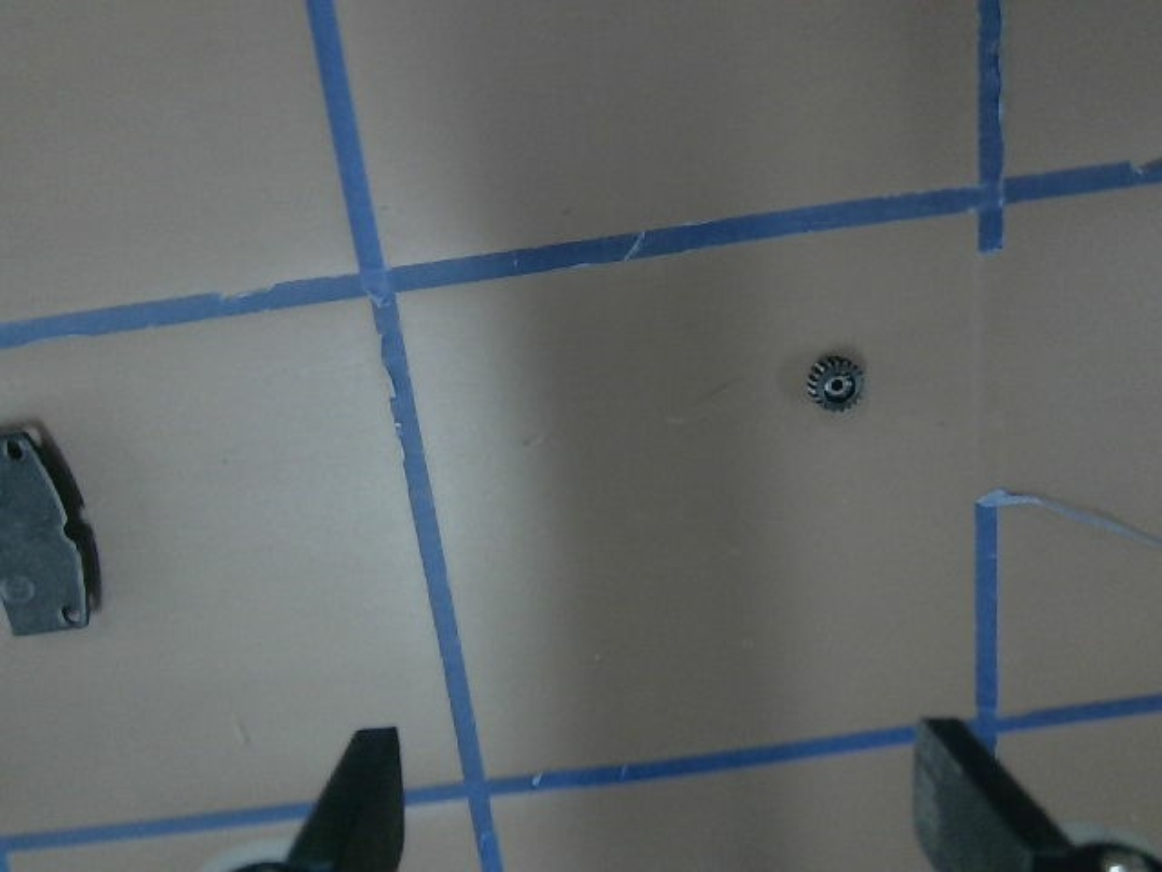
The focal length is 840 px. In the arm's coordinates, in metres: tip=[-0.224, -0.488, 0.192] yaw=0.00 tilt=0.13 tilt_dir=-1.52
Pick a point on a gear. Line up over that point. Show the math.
Gear: pixel (837, 376)
Going straight down, the gripper lands at: (614, 458)
Gap right in the picture ≈ 0.092 m
Gap up in the picture ≈ 0.033 m
Picture right, in the arm's axes = (cos(yaw), sin(yaw)) = (cos(0.00), sin(0.00)) = (1.000, 0.000)
Picture up, in the arm's axes = (-sin(yaw), cos(yaw)) = (0.000, 1.000)
Move = gap right × picture right + gap up × picture up = 0.092 × (1.000, 0.000) + 0.033 × (0.000, 1.000) = (0.092, 0.033) m
Goal = tip + move = (-0.224, -0.488) + (0.092, 0.033) = (-0.132, -0.455) m
Distance to move = √(0.092² + 0.033²) = 0.098 m
Lined up before moving (within 0.02 m)? 0.098 ≥ 0.02, so no
